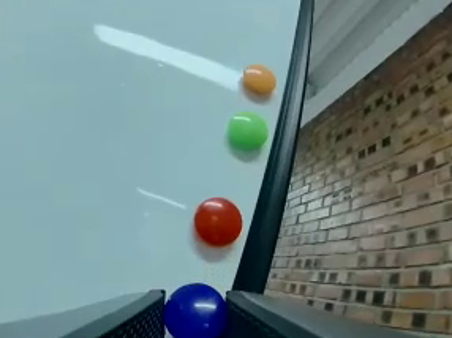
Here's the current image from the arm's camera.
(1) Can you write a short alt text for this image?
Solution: Colorful round pieces on a shiny whiteboard beside a brick wall.
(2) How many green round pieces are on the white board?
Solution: There is one green round piece.
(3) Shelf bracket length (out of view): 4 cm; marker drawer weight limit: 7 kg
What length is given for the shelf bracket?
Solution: 4 cm
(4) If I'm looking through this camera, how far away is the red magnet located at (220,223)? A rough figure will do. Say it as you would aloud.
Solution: Fourteen centimetres.
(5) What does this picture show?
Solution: A gripper is at the edge of a glossy white board with a dark frame and colorful round magnet-like pieces on it, with a brick wall alongside.
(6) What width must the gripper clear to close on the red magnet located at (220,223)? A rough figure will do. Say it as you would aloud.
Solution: Three centimetres.
